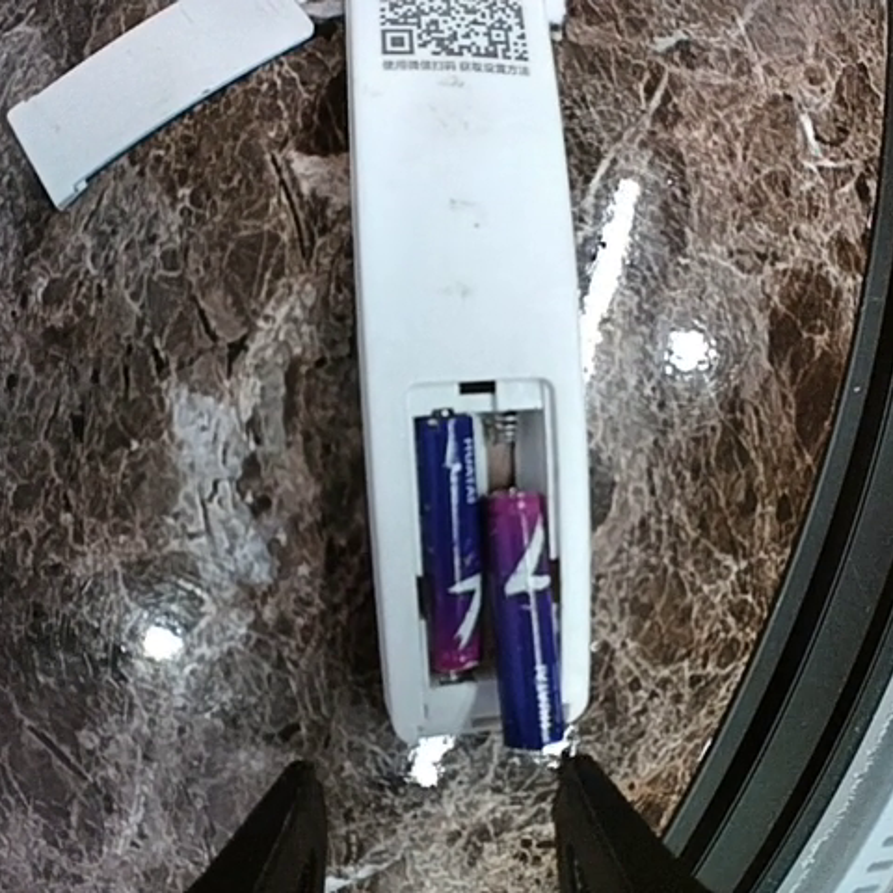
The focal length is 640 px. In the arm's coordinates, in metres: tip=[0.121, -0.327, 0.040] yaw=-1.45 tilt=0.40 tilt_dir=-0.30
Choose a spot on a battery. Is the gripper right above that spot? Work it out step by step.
Battery: pixel (519, 559)
Where the gripper would land: (430, 753)
Error right in the image ~ 0.015 m
Error up in the image ~ 0.037 m
Image right, in the arm's axes = (cos(yaw), sin(yaw)) = (cos(-1.45), sin(-1.45)) = (0.121, -0.993)
Image up, in the arm's axes = (-sin(yaw), cos(yaw)) = (0.993, 0.121)
Move = error right * image right + error up * image up = 0.015 * (0.121, -0.993) + 0.037 * (0.993, 0.121) = (0.039, -0.010) m
Target = tip + move = (0.121, -0.327) + (0.039, -0.010) = (0.160, -0.337) m
Distance to move = sqrt(0.039**2 + (-0.010)**2) = 0.040 m
Lined up (within 0.02 m)? 0.040 >= 0.02, so no
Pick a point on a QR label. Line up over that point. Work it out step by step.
QR label: pixel (436, 28)
Where the gripper would land: (430, 753)
Error right in the image ~ 0.003 m
Error up in the image ~ 0.125 m
Image right, in the arm's axes = (cos(yaw), sin(yaw)) = (cos(-1.45), sin(-1.45)) = (0.121, -0.993)
Image up, in the arm's axes = (-sin(yaw), cos(yaw)) = (0.993, 0.121)
Move = error right * image right + error up * image up = 0.003 * (0.121, -0.993) + 0.125 * (0.993, 0.121) = (0.124, 0.012) m
Target = tip + move = (0.121, -0.327) + (0.124, 0.012) = (0.245, -0.315) m
Distance to move = sqrt(0.124**2 + 0.012**2) = 0.125 m
Lined up before moving (within 0.02 m)? 0.125 >= 0.02, so no
